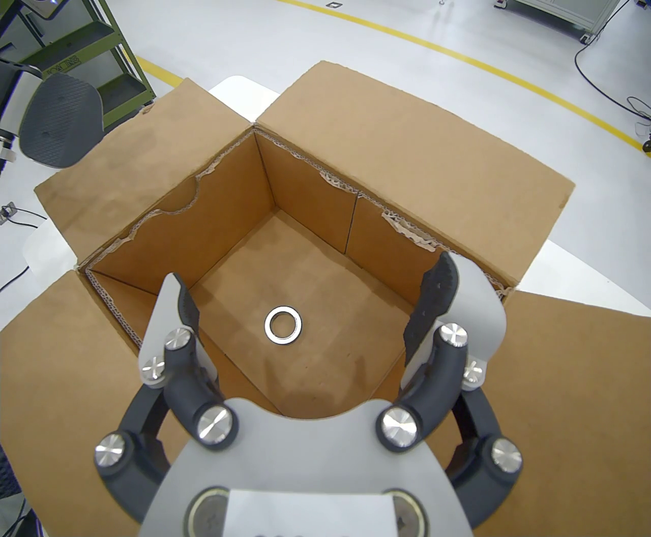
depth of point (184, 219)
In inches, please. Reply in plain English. The camera is separated from point (184, 219) by 10.8 inches.
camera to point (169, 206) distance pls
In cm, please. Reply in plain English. Seen from the camera, point (169, 206) lies at a depth of 25.2 centimetres.
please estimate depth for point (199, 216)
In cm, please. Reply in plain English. Seen from the camera, point (199, 216) lies at a depth of 28.8 centimetres.
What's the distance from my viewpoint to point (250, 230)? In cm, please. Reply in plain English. Measured from the camera, point (250, 230) is 38.7 centimetres away.
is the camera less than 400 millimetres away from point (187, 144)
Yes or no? Yes
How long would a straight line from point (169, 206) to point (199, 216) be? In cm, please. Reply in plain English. The segment joining point (169, 206) and point (199, 216) has a length of 3.9 centimetres.
